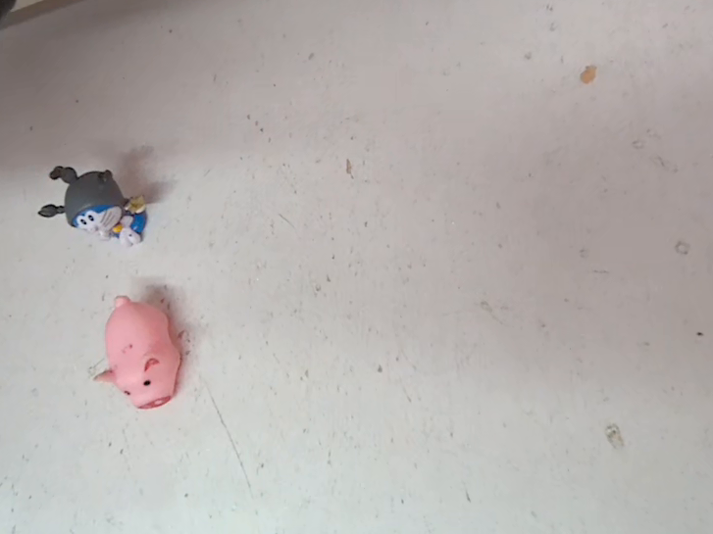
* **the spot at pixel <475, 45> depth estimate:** 31 cm
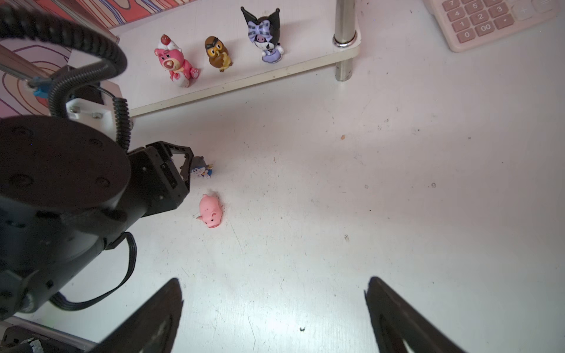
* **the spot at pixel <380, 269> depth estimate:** 25 cm
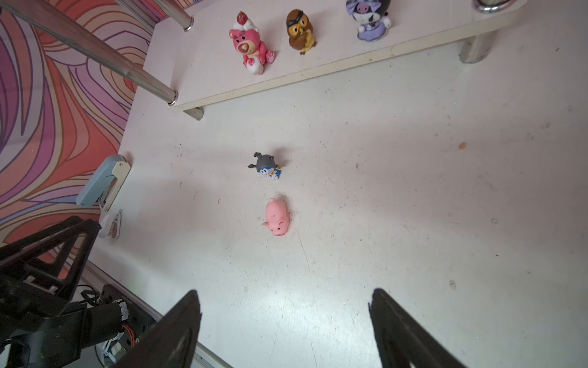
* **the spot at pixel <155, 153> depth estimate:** 52 cm
